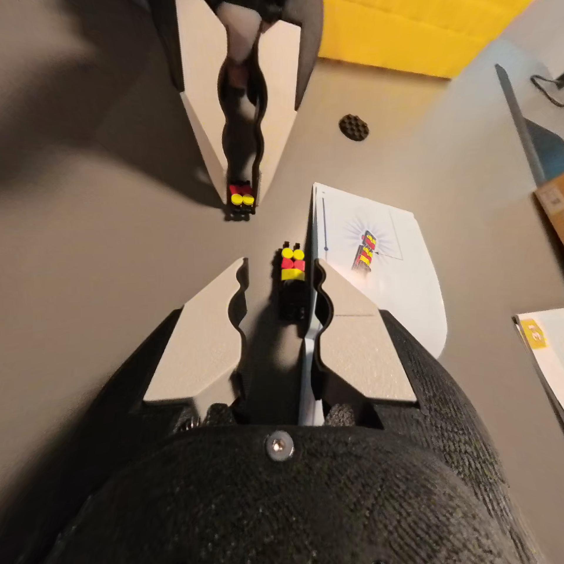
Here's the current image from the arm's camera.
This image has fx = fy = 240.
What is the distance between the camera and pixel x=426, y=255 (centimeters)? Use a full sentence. Pixel x=426, y=255 lies at roughly 19.9 cm from the camera.
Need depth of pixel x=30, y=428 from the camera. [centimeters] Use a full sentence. Measured from the camera, pixel x=30, y=428 is 10.4 cm away.
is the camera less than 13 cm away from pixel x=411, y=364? yep
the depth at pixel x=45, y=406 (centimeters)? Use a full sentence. From the lens, pixel x=45, y=406 is about 10.8 cm away.
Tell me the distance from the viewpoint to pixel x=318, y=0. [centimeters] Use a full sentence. Measured from the camera, pixel x=318, y=0 is 13.5 cm away.
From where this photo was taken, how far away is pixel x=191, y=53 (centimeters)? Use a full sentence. The scene depth at pixel x=191, y=53 is 12.7 cm.
